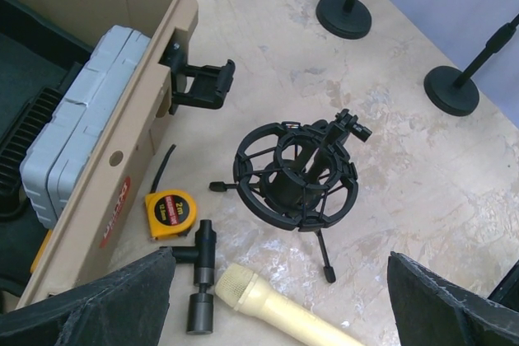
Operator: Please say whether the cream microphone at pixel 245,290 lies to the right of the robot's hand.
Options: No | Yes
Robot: No
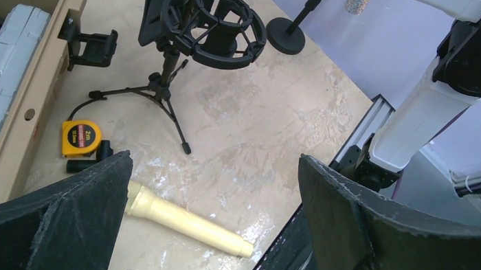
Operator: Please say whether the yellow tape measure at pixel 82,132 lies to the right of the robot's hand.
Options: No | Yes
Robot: No
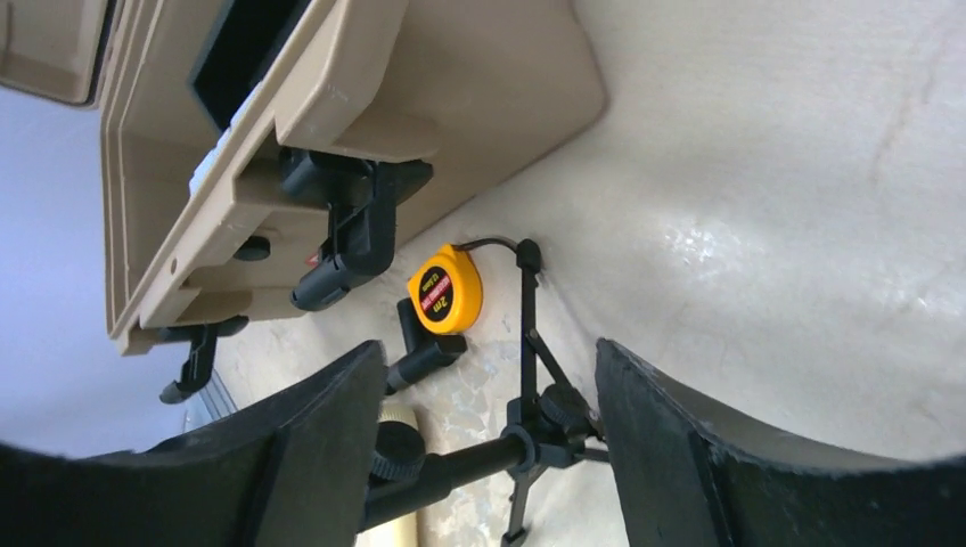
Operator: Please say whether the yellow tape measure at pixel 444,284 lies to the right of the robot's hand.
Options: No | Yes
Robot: No
